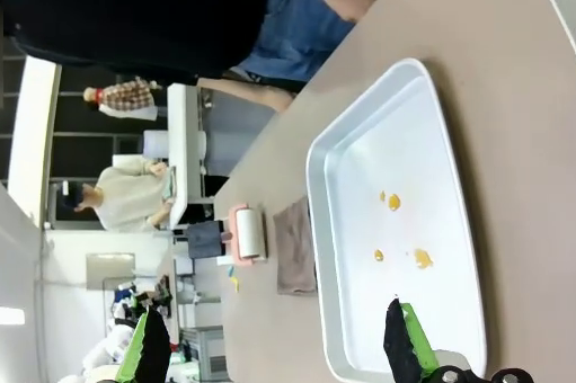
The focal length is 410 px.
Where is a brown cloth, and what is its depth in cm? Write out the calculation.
Location: (293, 226)
Opposite edges: (292, 205), (297, 295)
Apparent size = √((297 - 292)² + (295 - 205)²) = 90 px
Real size ≈ 16.0 cm
Depth = focal length · real size / apparent size = 410 · 16.0 / 90 = 72.9 cm
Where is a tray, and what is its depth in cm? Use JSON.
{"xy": [388, 145], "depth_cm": 48.3}
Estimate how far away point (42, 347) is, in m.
4.445
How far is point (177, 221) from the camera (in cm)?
236.9
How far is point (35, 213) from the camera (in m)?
4.880
